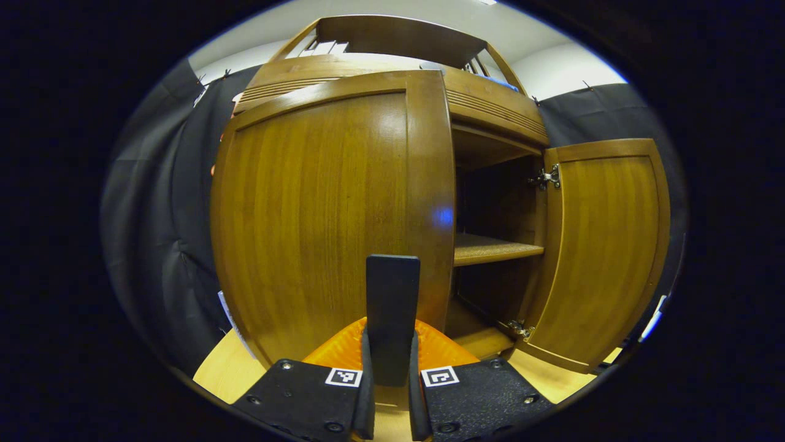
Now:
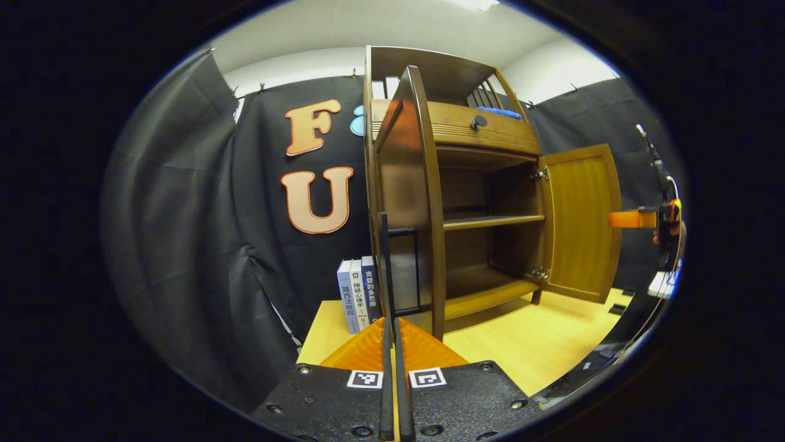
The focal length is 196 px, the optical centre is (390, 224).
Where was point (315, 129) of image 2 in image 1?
hidden
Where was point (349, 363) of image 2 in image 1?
on the gripper
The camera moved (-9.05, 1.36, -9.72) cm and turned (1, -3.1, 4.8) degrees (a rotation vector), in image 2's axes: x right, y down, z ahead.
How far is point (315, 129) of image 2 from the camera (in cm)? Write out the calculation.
Same point in image 1: hidden, so can't triangulate
Depth by eye ≈ 76.3 cm
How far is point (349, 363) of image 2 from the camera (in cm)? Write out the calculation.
Same point in image 1: it moves with the camera, so can't triangulate
Depth by eye ≈ 7.0 cm
